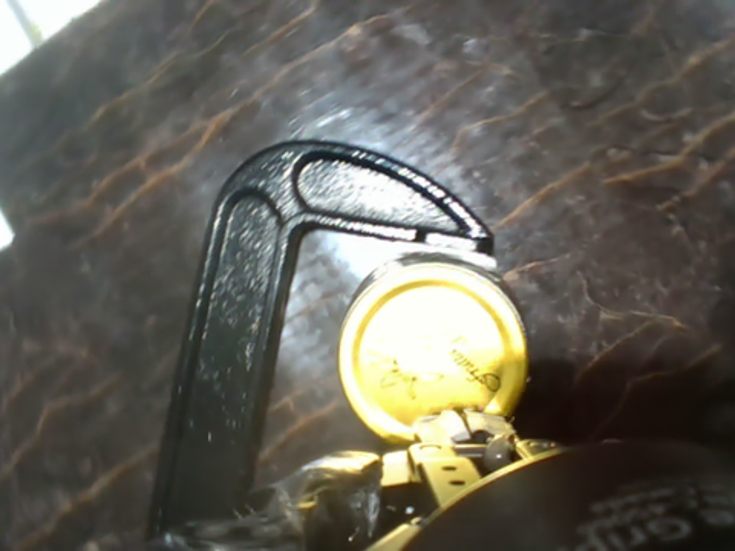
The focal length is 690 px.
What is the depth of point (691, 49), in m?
0.33
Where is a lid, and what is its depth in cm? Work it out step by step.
Pixel: (431, 352)
Edge pixels: (340, 370), (521, 323)
Apparent size = √((521 - 340)² + (370 - 323)²) = 187 px
Real size ≈ 6.9 cm
Distance = focal length × real size / apparent size = 690 × 6.9 / 187 = 25.5 cm
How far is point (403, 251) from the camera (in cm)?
33.5
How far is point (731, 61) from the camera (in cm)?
32.9
